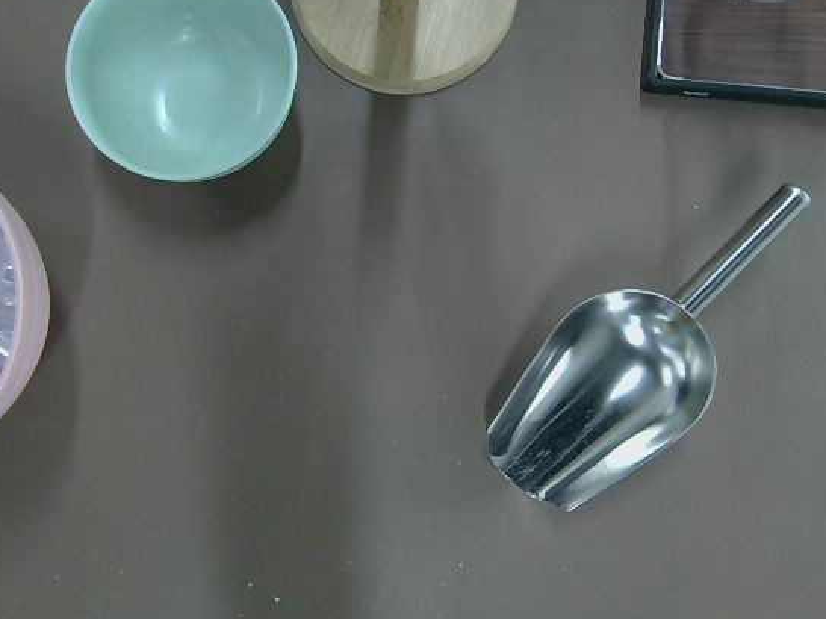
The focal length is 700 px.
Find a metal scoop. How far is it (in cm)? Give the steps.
Position in the image: (617, 385)
Opposite edges: (516, 484), (806, 194)
Size in pixels = sqrt((806 - 516)**2 + (484 - 194)**2) = 410 px
Actual size ~ 23.9 cm
Depth = focal length * actual size / size in pixels = 700 * 23.9 / 410 = 40.8 cm
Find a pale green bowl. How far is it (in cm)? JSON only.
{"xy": [180, 64], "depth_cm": 45.2}
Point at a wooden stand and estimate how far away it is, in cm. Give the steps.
Position in the image: (403, 11)
Opposite edges: (295, 12), (513, 12)
Size in pixels = 513 - 295 = 218 px
Actual size ~ 14.2 cm
Depth = focal length * actual size / size in pixels = 700 * 14.2 / 218 = 45.6 cm
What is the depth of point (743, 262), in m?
0.40
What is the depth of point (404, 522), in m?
0.44
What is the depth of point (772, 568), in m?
0.44
